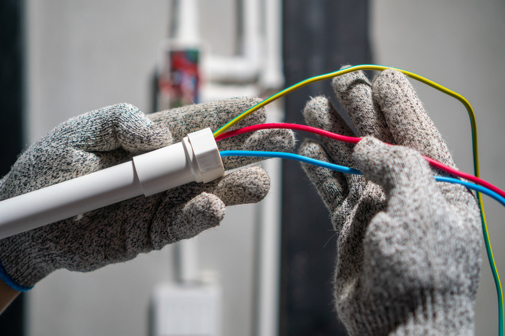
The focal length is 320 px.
[request] How far does the knitted glove cuff seen at [415, 316] lie from the point of view of this shot, in centimetres? Leave out the unit.
[reply] 18.3
[request] I'd like the distance from the camera to the blue wire seen at [289, 157]. Measure in centimetres. Leave out the unit.
[reply] 21.4
[request] I'd like the distance from the camera to the red wire seen at [288, 126]. Measure in centimetres. Leave out the unit.
[reply] 21.8
[request] I want to know how far the gray work glove seen at [395, 213] is from the camera. Measure in centimetres. Leave out the unit.
[reply] 18.7
[request] Work out which of the spot at pixel [422, 236] and the spot at pixel [328, 113] is closer to the camera.
[reply] spot at pixel [422, 236]
